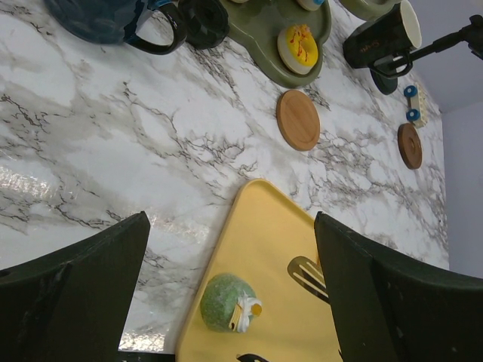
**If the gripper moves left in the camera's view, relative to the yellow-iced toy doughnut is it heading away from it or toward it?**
away from it

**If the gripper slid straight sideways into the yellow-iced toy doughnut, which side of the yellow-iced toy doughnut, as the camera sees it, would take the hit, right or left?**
left

